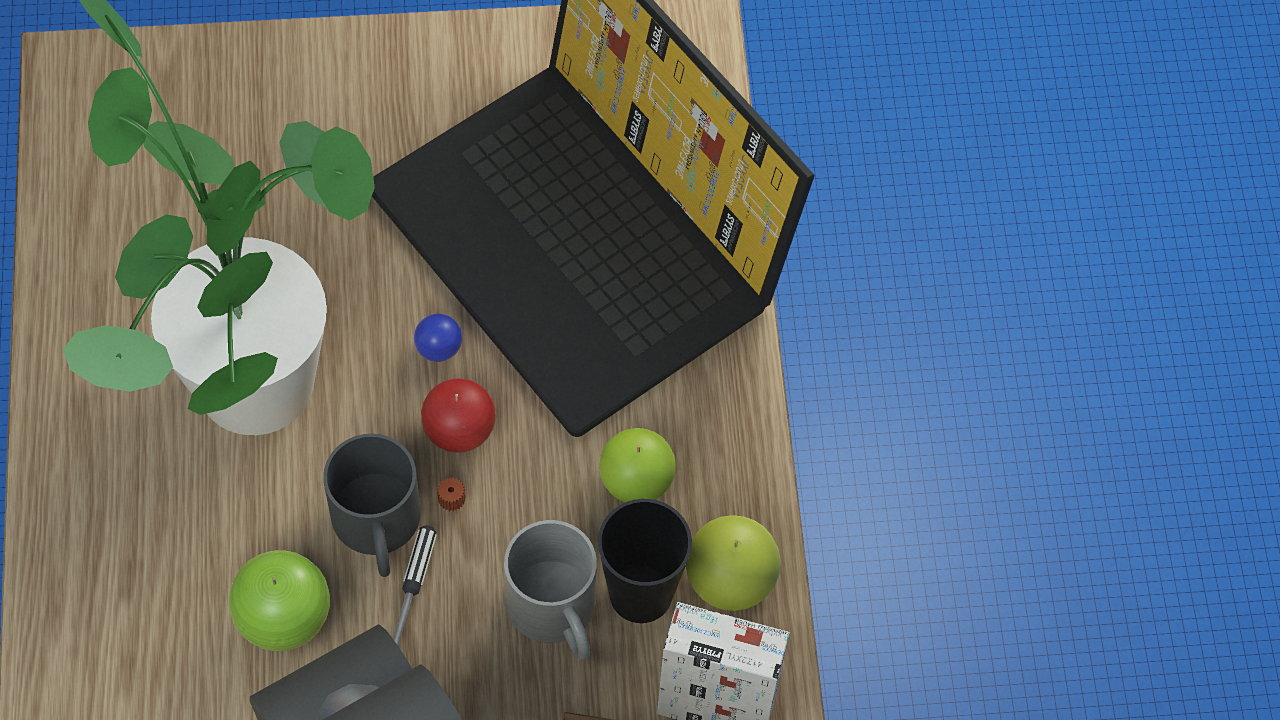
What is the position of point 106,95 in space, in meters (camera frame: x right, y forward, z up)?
(-0.400, 1.913, 0.198)

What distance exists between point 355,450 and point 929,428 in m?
1.051

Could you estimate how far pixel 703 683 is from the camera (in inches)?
79.96

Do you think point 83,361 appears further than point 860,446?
No

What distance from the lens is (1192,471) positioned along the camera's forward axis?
3.020m

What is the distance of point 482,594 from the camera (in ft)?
7.118

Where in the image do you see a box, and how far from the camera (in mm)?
[719,667], 1990 mm

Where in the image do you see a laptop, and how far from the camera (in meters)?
(605, 210), 2.329 meters

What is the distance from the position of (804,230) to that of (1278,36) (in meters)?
0.692

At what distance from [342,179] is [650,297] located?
1.562 feet

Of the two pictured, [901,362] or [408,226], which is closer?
[408,226]

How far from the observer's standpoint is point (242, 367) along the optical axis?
1.985 metres

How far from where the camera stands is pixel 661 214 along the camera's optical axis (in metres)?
2.329

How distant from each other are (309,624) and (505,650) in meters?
0.169

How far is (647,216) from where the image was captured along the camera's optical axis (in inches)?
91.64

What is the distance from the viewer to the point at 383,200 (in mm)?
2329

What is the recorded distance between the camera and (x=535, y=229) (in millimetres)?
2318

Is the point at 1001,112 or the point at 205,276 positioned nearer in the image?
the point at 205,276

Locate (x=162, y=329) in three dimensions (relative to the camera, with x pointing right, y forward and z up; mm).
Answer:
(-398, 2128, 25)
